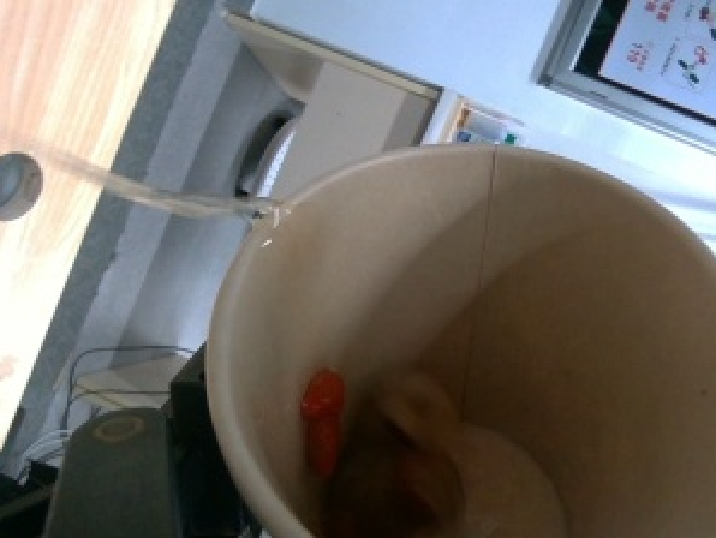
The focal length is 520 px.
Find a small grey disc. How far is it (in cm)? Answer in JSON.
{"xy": [8, 183], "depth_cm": 35.4}
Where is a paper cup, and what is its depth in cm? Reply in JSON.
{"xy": [532, 361], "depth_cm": 13.1}
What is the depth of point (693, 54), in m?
1.329
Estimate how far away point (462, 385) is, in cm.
14.7
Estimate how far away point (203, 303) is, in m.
2.041
